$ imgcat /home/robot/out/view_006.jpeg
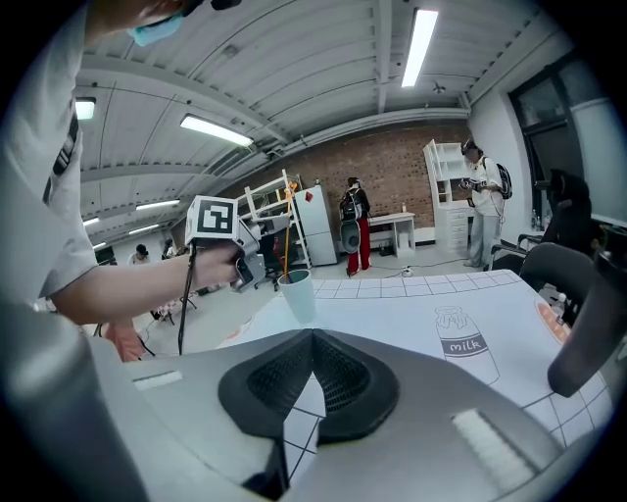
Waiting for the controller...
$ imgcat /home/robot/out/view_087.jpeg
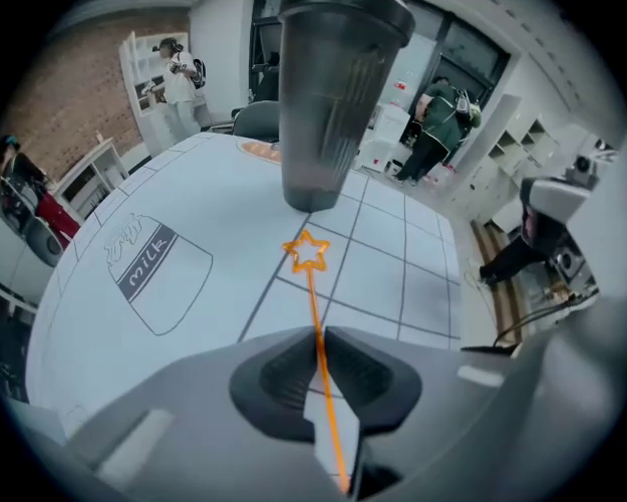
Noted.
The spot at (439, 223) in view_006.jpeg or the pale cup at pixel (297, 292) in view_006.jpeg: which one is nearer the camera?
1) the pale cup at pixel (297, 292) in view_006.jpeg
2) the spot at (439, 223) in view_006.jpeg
1

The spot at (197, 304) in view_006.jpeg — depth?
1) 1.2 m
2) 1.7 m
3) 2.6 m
3

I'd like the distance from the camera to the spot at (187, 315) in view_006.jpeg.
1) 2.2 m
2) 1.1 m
1

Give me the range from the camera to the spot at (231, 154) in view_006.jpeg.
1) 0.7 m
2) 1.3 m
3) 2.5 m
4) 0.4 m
3

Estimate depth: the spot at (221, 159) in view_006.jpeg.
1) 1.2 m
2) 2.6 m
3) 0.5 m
2

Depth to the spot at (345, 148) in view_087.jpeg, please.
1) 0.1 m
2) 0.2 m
1

